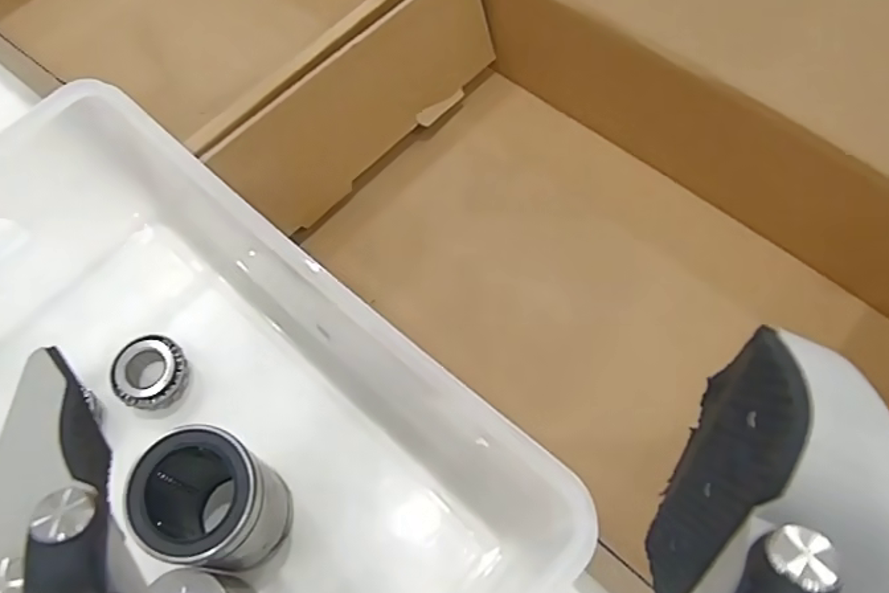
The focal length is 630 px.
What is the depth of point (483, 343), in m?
0.321
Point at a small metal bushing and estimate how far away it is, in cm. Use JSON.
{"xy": [201, 503], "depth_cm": 26.7}
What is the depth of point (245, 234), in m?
0.262
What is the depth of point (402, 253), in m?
0.346
